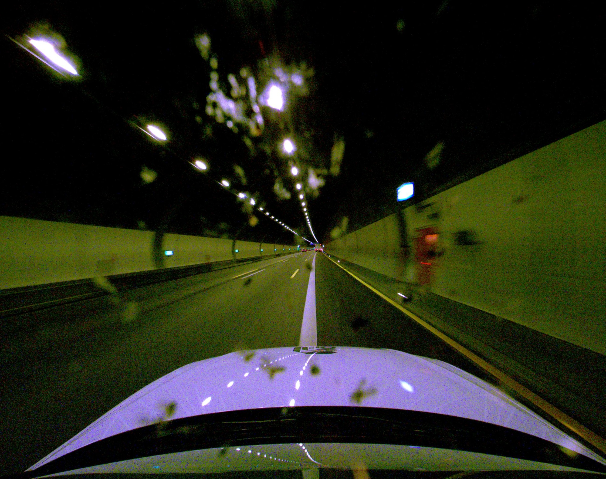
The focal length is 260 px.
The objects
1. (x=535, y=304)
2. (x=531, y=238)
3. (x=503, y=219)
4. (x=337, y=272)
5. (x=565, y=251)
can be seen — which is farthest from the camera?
(x=337, y=272)

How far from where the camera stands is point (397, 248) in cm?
1223

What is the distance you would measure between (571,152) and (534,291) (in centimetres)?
222

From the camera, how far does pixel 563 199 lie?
3958mm

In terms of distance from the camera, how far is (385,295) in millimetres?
8096

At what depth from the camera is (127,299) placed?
8576mm

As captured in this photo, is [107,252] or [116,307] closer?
[116,307]

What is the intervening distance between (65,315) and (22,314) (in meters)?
1.39

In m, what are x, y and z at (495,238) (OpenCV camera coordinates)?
(4.15, -0.02, 5.51)

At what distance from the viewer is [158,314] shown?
6.35m

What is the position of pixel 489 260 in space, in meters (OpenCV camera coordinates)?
(4.11, 0.47, 5.62)

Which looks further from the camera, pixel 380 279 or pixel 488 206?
pixel 380 279

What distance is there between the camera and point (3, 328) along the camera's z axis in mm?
5540

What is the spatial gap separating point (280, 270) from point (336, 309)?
12256mm

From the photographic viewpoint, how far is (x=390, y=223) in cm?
1306

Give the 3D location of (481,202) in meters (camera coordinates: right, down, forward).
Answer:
(4.08, -0.83, 5.88)

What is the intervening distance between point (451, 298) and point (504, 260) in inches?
76.0

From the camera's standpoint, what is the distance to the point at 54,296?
7.60m

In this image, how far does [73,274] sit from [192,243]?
45.2 ft

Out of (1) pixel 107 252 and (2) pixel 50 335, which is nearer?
(2) pixel 50 335

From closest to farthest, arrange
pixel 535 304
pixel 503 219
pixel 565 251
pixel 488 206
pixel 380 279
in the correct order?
pixel 565 251 < pixel 535 304 < pixel 503 219 < pixel 488 206 < pixel 380 279

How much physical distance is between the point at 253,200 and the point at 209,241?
725cm

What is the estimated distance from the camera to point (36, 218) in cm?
1234
